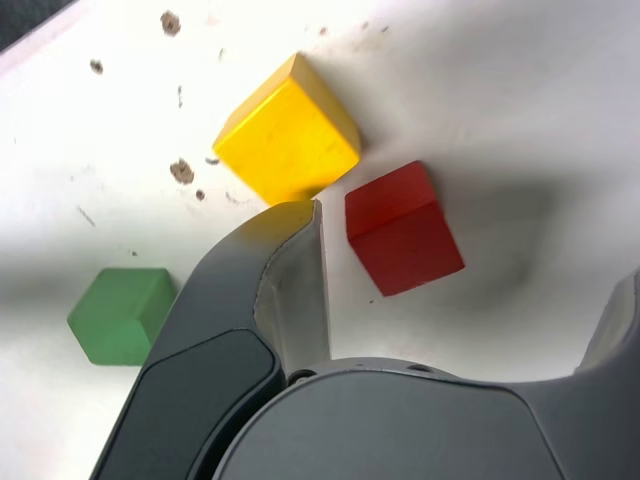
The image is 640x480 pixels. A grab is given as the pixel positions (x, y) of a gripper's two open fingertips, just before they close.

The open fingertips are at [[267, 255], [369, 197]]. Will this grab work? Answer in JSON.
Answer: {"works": false, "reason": "finger_hits_object"}

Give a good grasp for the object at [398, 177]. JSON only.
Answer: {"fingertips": [[341, 241], [460, 189]]}

